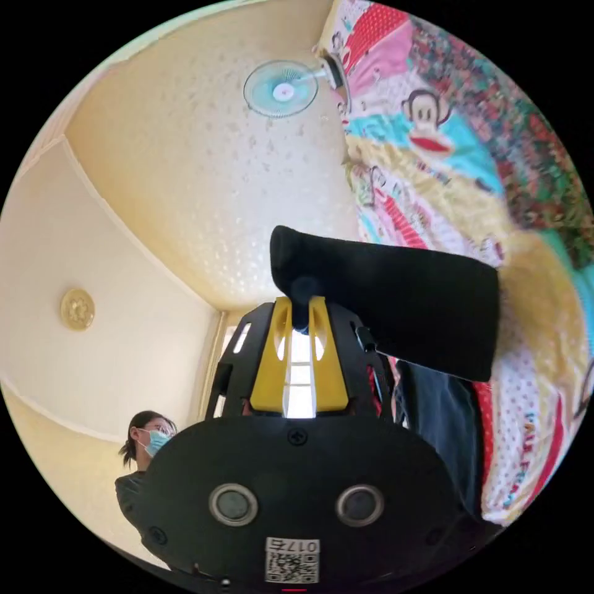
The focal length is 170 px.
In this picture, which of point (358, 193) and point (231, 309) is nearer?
point (358, 193)

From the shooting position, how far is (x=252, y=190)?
1126 millimetres

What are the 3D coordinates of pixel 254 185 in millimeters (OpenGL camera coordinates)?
(-300, 868, -1093)

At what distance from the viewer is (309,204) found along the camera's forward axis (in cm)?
122.6

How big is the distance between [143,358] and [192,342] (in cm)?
79.8

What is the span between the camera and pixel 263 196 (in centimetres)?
117.3

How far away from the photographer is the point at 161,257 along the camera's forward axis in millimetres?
1720

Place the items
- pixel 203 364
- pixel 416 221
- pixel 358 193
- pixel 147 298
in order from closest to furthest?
pixel 416 221 < pixel 358 193 < pixel 147 298 < pixel 203 364

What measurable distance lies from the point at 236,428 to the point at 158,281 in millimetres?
2493

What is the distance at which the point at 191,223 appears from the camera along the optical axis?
134.0cm

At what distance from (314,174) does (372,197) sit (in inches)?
20.14

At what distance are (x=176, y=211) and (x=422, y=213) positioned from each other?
1775 millimetres

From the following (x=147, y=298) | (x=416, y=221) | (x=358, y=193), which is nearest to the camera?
(x=416, y=221)

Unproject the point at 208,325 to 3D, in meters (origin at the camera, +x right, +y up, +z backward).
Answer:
(-1.415, -0.364, -2.626)

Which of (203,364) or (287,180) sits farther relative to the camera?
(203,364)

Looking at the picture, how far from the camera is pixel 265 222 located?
137.1cm

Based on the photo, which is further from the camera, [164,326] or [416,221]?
[164,326]

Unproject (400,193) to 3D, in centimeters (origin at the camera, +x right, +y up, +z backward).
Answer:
(35.3, 36.6, -45.3)

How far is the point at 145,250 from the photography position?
1.609 metres

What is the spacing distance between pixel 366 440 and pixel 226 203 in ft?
5.080

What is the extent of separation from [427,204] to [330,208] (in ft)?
3.448

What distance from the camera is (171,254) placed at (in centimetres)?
168.2

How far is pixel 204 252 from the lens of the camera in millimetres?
1657
